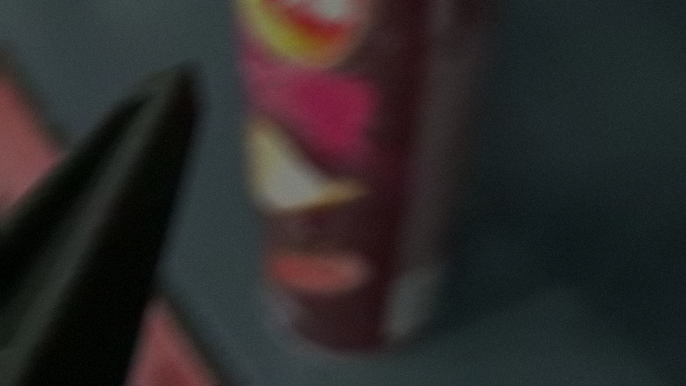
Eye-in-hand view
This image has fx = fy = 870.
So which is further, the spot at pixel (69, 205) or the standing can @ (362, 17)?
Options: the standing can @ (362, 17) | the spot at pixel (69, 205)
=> the standing can @ (362, 17)
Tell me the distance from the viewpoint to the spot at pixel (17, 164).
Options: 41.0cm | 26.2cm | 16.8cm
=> 41.0cm
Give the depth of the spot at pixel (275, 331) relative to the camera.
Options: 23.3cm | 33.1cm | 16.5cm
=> 33.1cm
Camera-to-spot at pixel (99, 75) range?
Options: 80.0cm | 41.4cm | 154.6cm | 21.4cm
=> 41.4cm
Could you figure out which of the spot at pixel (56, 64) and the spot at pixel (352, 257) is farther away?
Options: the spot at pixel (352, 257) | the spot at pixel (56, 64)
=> the spot at pixel (56, 64)
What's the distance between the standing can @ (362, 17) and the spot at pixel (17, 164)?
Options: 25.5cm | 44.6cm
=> 25.5cm
